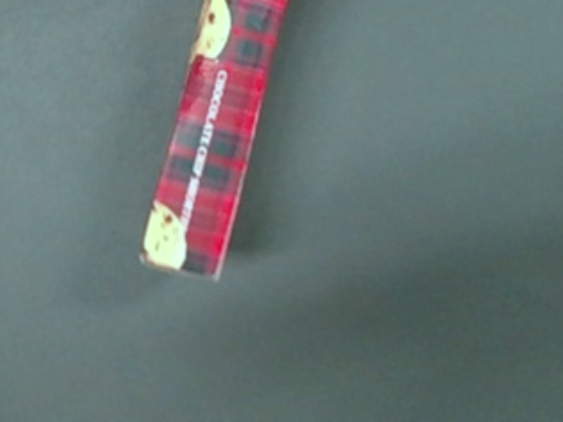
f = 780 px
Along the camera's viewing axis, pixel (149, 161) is 450 mm out.
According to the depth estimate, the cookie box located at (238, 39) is 371 mm from the camera.
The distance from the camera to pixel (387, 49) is 459 mm.
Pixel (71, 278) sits 455 mm from the camera.
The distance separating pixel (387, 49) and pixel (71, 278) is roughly 228 mm.
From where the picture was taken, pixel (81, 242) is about 452 mm away.
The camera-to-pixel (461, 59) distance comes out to 468 mm.
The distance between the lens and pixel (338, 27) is 454 mm.
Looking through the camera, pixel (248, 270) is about 467 mm away.
